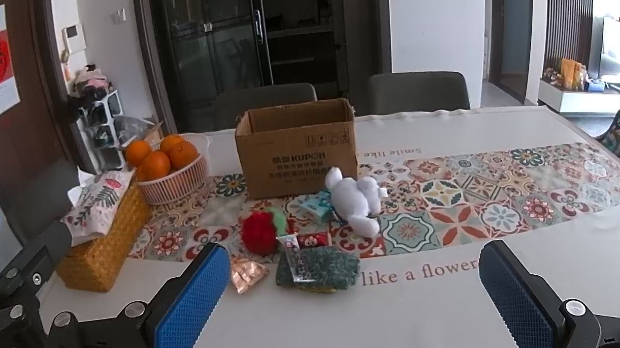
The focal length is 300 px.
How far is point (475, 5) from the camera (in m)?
1.544
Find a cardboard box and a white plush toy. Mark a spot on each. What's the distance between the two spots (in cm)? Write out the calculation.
Cardboard box: pixel (287, 147), depth: about 56.1 cm
White plush toy: pixel (355, 198), depth: about 51.6 cm
Gap across the image: about 15.5 cm
Depth gap = 56.1 - 51.6 = 4.5 cm
Straight-line distance = sqrt(gap across the image^2 + depth gap^2) = sqrt(15.5^2 + 4.5^2) = 16.1 cm
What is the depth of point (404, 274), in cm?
43.2
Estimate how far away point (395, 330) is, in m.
0.348
